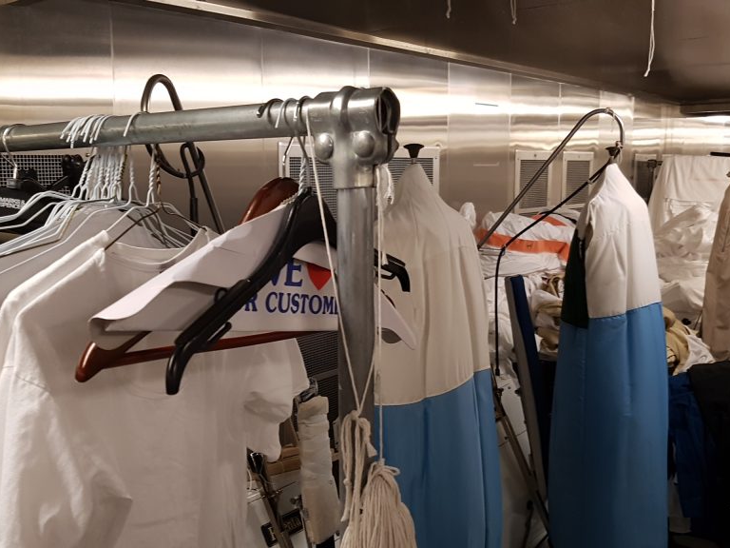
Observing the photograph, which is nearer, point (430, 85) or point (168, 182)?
point (168, 182)

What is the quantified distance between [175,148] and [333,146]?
1.50m

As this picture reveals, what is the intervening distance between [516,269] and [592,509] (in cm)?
131

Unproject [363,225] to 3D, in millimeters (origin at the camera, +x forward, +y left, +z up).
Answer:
(715, 2, 51)

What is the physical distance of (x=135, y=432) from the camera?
3.18ft

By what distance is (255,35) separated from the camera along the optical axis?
7.74 ft

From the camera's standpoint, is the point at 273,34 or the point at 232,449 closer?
the point at 232,449

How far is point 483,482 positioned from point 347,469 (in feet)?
4.18

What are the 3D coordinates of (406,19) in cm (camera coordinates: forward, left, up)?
(258, -16, 97)

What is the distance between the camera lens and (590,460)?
2336 mm

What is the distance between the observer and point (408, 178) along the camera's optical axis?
1908mm

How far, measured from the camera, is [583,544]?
2.38 metres

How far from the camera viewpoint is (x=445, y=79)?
337cm

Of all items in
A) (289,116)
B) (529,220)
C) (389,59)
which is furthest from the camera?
(529,220)

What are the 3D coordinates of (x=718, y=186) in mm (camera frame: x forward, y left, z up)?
(5824, -3008, 742)

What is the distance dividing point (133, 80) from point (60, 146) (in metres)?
1.07

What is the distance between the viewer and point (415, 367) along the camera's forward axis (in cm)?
181

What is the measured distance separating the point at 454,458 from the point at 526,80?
2922 millimetres

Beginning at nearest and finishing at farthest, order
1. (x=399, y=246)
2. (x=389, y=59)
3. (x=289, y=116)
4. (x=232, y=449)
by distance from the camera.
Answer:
(x=289, y=116), (x=232, y=449), (x=399, y=246), (x=389, y=59)

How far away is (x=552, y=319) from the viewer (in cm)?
295

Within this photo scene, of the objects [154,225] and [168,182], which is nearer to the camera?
[154,225]

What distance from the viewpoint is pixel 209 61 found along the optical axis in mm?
2206

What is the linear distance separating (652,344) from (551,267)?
1166mm
